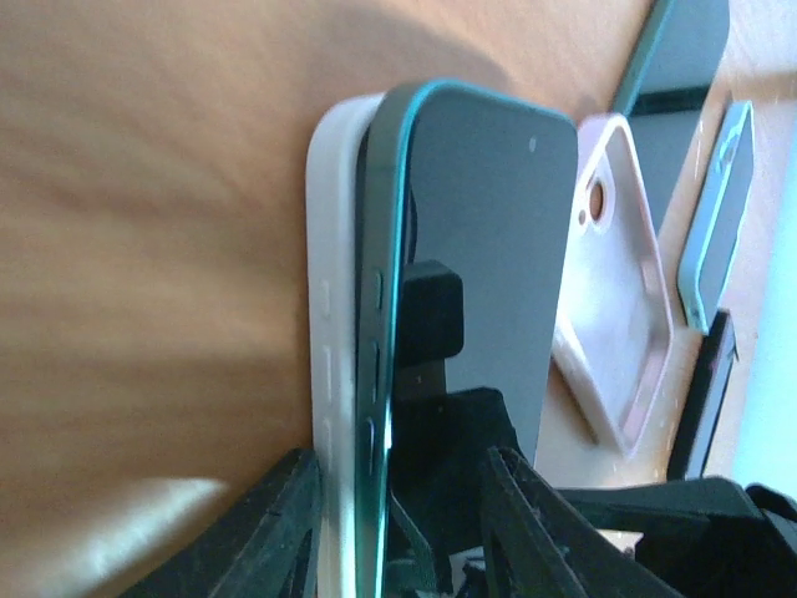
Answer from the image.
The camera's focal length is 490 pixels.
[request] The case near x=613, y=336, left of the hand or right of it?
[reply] right
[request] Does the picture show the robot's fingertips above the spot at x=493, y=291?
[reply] no
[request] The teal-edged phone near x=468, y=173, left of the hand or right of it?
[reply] right
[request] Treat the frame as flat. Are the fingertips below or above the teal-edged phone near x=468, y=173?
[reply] below
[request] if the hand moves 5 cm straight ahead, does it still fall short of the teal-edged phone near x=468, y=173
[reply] no
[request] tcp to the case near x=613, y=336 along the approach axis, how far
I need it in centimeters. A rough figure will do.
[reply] 12
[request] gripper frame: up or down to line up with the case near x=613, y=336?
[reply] down
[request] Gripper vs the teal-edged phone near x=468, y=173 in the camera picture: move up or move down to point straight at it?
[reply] up
